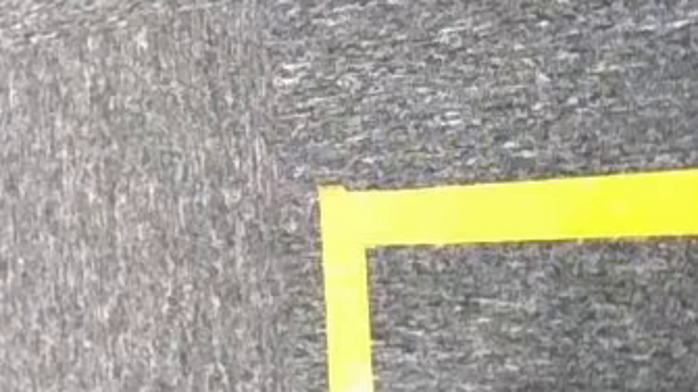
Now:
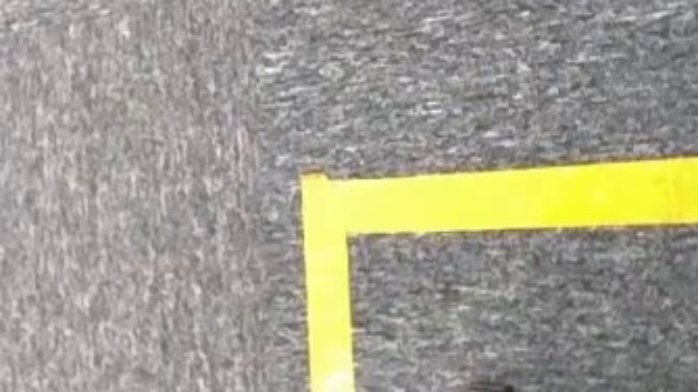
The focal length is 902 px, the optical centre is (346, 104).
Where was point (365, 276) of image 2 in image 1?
[384, 288]
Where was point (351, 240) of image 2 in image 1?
[369, 252]
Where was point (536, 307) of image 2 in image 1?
[557, 319]
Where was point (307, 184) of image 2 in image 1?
[325, 195]
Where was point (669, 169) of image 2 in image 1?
[691, 180]
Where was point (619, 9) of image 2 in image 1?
[639, 18]
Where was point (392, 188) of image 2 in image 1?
[411, 200]
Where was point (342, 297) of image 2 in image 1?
[362, 309]
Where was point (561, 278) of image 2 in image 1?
[582, 290]
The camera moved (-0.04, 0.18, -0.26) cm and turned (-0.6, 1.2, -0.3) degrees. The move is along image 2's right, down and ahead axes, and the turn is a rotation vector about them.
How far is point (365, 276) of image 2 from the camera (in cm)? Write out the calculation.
Match in image 1: (384, 288)
Lens distortion: small
Corrected for the turn = (384, 288) rotated by (0.6, -1.2, 0.3) degrees = (364, 278)
Disparity in y = 278 − 276 = 2 px, too small to triangulate
Depth ≈ 76.6 cm
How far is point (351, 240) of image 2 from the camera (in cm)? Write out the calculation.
Match in image 1: (369, 252)
Lens distortion: small
Corrected for the turn = (369, 252) rotated by (0.6, -1.2, 0.3) degrees = (349, 242)
Disparity in x = 349 − 351 = -2 px, too small to triangulate
Depth ≈ 77.5 cm
